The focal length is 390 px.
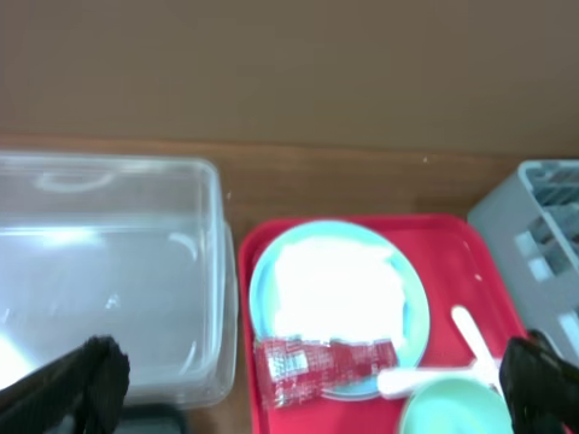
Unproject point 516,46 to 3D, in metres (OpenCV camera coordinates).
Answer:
(0.265, -0.199, 0.437)

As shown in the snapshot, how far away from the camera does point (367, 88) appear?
1.526 ft

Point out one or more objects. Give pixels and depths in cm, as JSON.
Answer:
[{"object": "white napkin", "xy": [328, 286], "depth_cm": 41.7}]

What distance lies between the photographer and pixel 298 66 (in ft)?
1.414

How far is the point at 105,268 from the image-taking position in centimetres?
39.2

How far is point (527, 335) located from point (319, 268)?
24.3 cm

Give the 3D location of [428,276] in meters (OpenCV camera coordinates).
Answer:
(0.162, 0.069, 0.444)

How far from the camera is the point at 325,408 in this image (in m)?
0.349

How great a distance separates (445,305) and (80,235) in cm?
39.3

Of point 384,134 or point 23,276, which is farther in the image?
point 384,134

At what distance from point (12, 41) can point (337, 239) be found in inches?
14.49

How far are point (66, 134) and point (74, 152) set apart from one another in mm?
24

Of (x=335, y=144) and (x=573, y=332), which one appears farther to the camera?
(x=335, y=144)

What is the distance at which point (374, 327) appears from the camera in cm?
39.7

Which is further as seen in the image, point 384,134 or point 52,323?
point 384,134

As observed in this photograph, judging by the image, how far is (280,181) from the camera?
1.619ft

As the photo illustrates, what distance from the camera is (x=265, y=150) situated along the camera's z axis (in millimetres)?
518

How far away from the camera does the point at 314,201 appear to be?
48.3 centimetres
